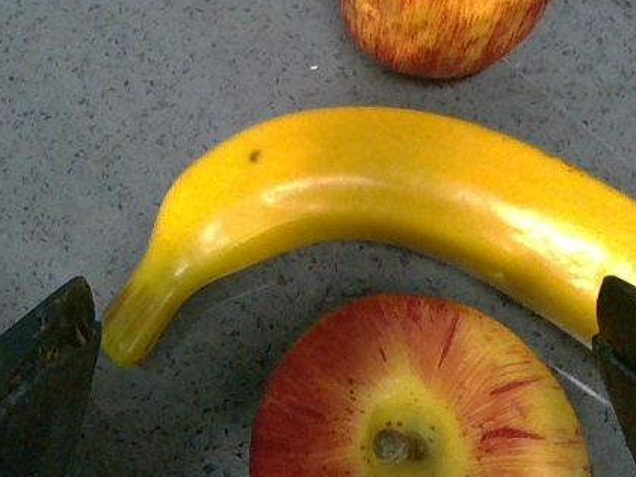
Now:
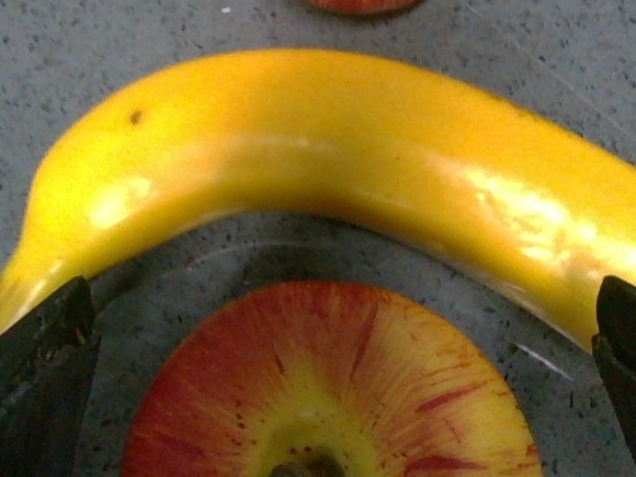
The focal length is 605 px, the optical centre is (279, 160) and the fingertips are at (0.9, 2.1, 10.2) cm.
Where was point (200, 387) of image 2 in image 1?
[321, 367]
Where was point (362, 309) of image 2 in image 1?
[447, 315]
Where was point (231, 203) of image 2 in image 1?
[324, 231]
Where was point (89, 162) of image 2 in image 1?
[214, 190]
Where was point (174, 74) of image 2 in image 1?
[285, 122]
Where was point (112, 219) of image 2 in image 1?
[229, 238]
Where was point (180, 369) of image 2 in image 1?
[304, 353]
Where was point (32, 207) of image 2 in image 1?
[161, 225]
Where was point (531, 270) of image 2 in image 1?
[576, 298]
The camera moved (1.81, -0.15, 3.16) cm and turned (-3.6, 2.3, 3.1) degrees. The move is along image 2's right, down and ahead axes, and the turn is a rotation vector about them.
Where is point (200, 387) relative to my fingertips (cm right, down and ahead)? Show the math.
Match in image 1: (321, 367)
Lens distortion: small
Corrected for the turn = (321, 367) rotated by (3.6, -2.3, -3.1) degrees = (306, 323)
Parallax in x = 306 - 200 = 106 px
Pixels from centre = 306 - 279 = 27 px
Depth = (focal length * move right - pixels from centre * move ahead) / parallax = (605 * 1.81 - 27 * 3.16) / 106 = (1095.05 - 85.32) / 106 = 1009.73 / 106 = 9.5 cm
Right of the camera = (x - centre x) * depth / focal length = (200 - 279) * 9.5 / 605 = -1.2 cm
Down from the camera = (y - centre y) * depth / focal length = (387 - 160) * 9.5 / 605 = 3.6 cm
Offset = (right, down, depth) - fingertips = (-1.2, 3.6, 9.5) - (0.9, 2.1, 10.2) = (-2.1, 1.5, -0.7) cm
Would closing now pinch that exact spot? maybe
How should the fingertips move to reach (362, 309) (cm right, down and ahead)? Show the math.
Match in image 1: (447, 315)
Lens distortion: small
Corrected for the turn = (447, 315) rotated by (3.6, -2.3, -3.1) degrees = (426, 265)
Parallax in x = 426 - 362 = 64 px
Pixels from centre = 426 - 279 = 147 px
Depth = (focal length * move right - pixels from centre * move ahead) / parallax = (605 * 1.81 - 147 * 3.16) / 64 = (1095.05 - 464.52) / 64 = 630.53 / 64 = 9.9 cm
Right of the camera = (x - centre x) * depth / focal length = (362 - 279) * 9.9 / 605 = 1.4 cm
Down from the camera = (y - centre y) * depth / focal length = (309 - 160) * 9.9 / 605 = 2.4 cm
Offset = (right, down, depth) - fingertips = (1.4, 2.4, 9.9) - (0.9, 2.1, 10.2) = (0.5, 0.3, -0.3) cm
Would closing now pinch that exact spot? yes
